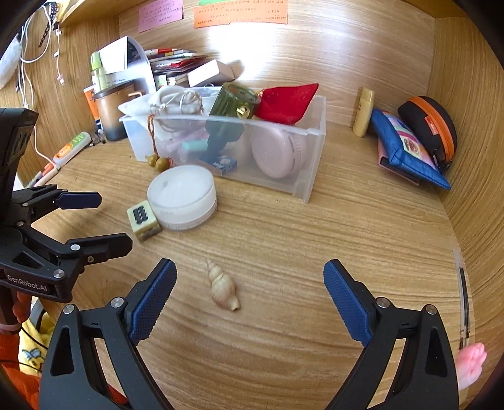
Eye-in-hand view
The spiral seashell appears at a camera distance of one hundred twenty millimetres.
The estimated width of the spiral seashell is sixteen millimetres.
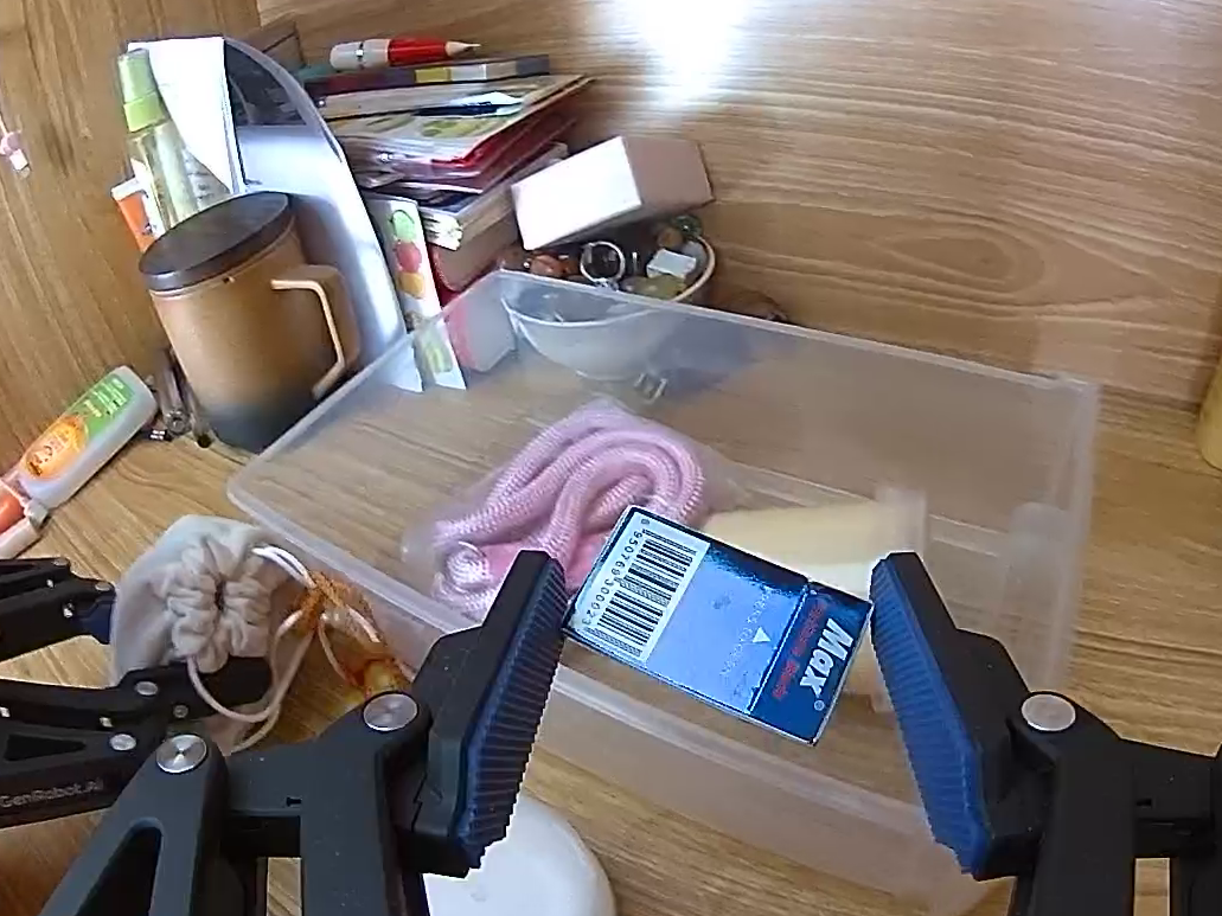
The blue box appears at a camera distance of one hundred sixteen millimetres.
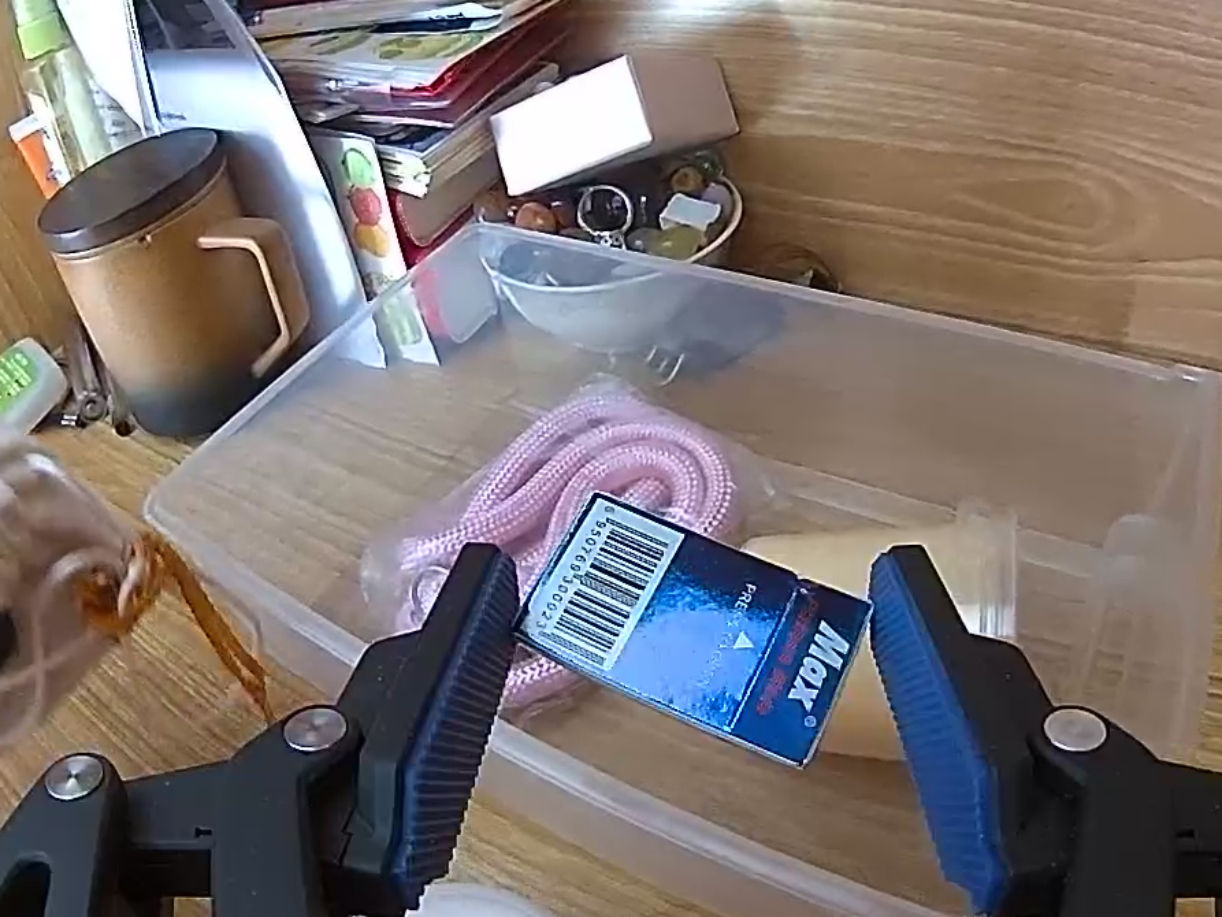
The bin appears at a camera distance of two hundred twenty-eight millimetres.
